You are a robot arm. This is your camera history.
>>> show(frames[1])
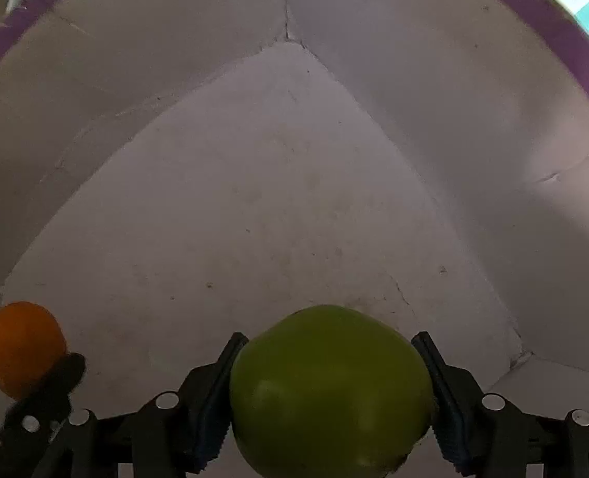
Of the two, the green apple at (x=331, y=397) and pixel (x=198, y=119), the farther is pixel (x=198, y=119).
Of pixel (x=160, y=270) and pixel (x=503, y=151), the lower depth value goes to pixel (x=503, y=151).
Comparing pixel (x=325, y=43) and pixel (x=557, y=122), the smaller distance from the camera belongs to pixel (x=557, y=122).
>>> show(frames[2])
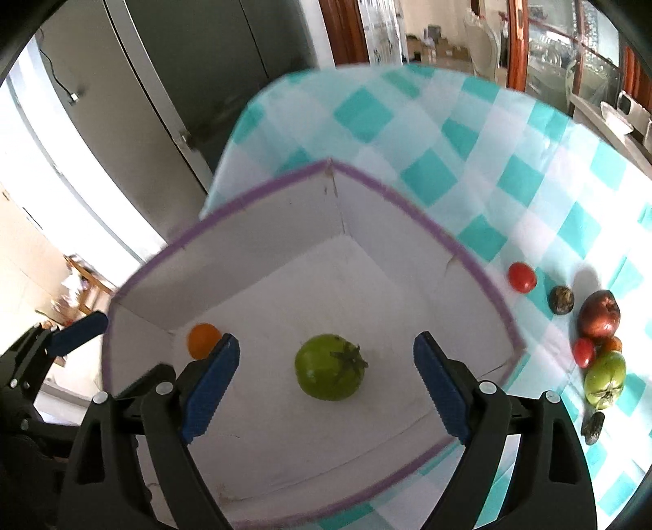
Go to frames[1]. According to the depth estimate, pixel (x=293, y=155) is 158 millimeters from the camera.
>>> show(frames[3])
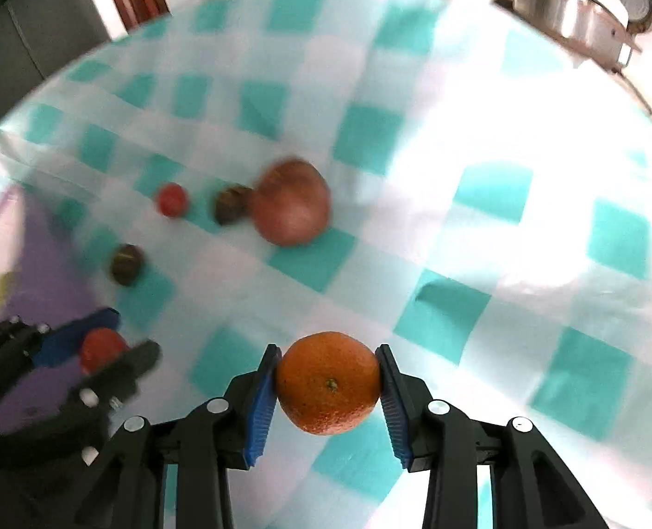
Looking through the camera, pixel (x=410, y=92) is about 186 millimeters away.
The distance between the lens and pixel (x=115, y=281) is 212 millimeters.
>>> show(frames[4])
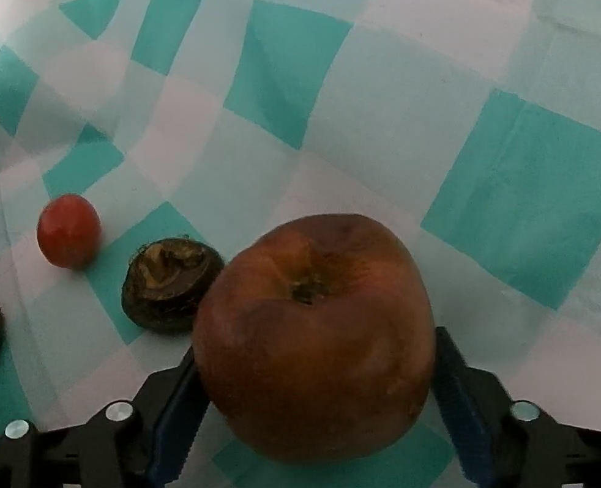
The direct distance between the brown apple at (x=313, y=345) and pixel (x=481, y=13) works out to 119 millimeters.
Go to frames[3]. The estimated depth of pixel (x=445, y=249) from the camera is 195 millimeters.
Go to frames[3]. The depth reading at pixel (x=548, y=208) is 156 millimeters.
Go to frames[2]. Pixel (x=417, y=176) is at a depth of 322 millimeters.
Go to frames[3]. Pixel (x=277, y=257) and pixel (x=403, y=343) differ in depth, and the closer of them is pixel (x=403, y=343).
